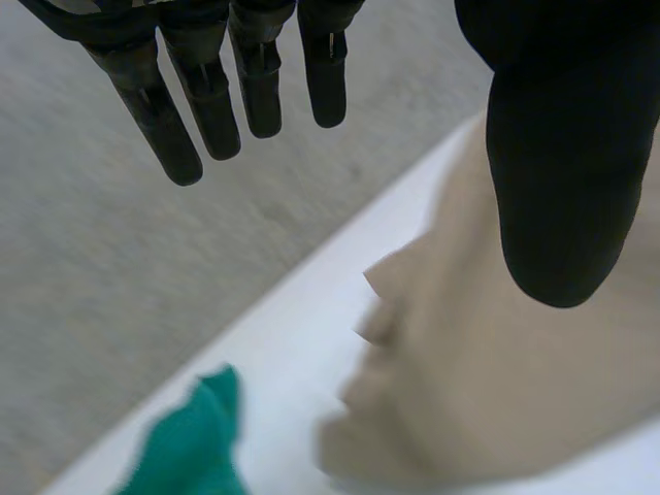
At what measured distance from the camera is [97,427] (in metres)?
0.598

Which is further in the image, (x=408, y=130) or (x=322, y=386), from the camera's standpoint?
(x=408, y=130)

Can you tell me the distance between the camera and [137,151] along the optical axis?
23.83 inches

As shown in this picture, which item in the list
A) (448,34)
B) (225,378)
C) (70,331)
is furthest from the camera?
(448,34)

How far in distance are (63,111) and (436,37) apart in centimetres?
72.8

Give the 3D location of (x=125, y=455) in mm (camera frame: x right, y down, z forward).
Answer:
(-268, 266, 523)

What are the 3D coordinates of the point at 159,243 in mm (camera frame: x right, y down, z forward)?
(-267, -11, 627)

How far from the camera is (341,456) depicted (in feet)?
1.028

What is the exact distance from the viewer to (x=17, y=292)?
54.4 cm

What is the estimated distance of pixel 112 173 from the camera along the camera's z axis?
1.939 ft

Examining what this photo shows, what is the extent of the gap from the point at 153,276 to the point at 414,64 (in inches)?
26.01

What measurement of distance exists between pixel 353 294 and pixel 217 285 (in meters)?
0.264

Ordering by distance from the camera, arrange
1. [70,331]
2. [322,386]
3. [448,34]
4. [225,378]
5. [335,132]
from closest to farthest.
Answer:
[322,386]
[225,378]
[70,331]
[335,132]
[448,34]

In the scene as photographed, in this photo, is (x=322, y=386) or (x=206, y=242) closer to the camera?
(x=322, y=386)

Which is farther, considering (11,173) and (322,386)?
(11,173)

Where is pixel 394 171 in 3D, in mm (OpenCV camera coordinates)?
(131, -163, 834)

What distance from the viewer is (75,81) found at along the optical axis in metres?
0.563

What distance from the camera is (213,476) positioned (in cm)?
35.0

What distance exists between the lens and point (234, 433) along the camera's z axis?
393 mm

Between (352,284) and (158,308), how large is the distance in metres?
0.312

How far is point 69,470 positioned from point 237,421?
1.166ft

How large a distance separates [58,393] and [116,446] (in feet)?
0.370

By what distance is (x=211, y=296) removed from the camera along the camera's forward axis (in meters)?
0.670
